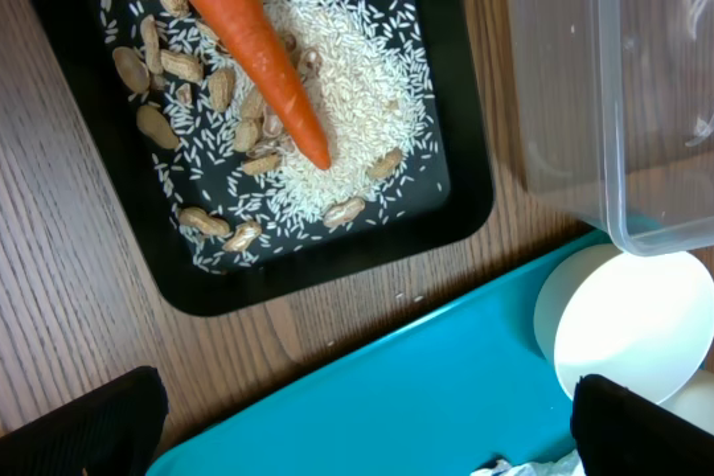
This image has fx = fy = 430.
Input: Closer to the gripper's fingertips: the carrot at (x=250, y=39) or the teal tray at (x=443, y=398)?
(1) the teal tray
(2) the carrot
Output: 2
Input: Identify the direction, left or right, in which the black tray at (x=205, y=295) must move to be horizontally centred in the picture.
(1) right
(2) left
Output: 1
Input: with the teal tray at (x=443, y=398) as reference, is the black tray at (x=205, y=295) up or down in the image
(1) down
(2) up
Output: 2
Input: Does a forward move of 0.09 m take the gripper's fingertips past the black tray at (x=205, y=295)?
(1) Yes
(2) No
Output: 2
